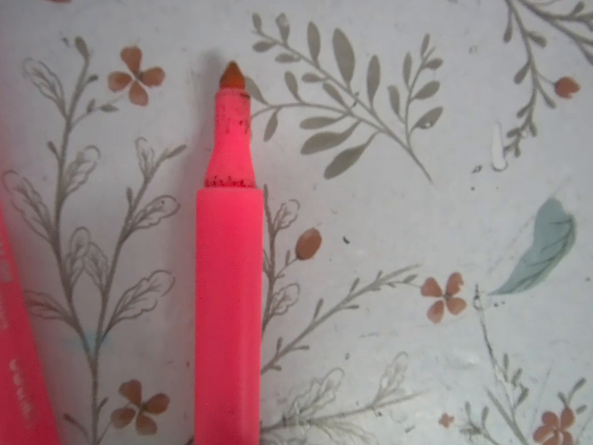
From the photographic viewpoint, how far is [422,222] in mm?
103

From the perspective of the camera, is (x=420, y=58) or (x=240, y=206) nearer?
(x=240, y=206)

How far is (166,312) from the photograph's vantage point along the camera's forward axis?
0.09 meters

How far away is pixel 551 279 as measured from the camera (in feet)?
0.37

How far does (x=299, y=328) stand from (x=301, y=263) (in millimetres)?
16

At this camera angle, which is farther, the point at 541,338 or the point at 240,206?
the point at 541,338

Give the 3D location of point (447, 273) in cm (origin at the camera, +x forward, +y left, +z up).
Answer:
(10.5, -3.8, -1.3)

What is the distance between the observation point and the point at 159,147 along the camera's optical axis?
8.7 cm

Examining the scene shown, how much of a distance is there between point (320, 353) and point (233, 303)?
31 millimetres

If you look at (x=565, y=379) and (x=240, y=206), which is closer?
(x=240, y=206)

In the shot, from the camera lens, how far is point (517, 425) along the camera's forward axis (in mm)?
111

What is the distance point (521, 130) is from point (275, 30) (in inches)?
2.63

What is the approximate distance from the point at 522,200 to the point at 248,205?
0.07 m

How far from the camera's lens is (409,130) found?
102 millimetres

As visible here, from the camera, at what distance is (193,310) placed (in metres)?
0.09

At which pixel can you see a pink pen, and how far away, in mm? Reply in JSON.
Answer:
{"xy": [227, 308], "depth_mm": 78}

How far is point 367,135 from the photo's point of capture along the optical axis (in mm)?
99

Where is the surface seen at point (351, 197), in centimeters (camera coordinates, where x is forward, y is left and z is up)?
(9.8, -1.3, 0.5)
